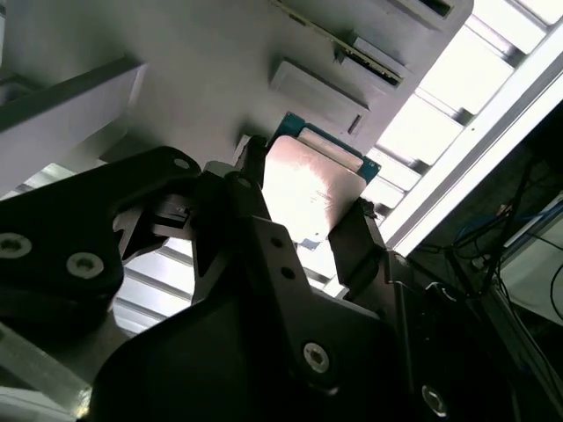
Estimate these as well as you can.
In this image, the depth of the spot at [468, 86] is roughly 20 cm.
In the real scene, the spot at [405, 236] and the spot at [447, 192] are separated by 4 cm, point to point.
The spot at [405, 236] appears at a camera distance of 26 cm.
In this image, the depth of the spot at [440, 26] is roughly 16 cm.
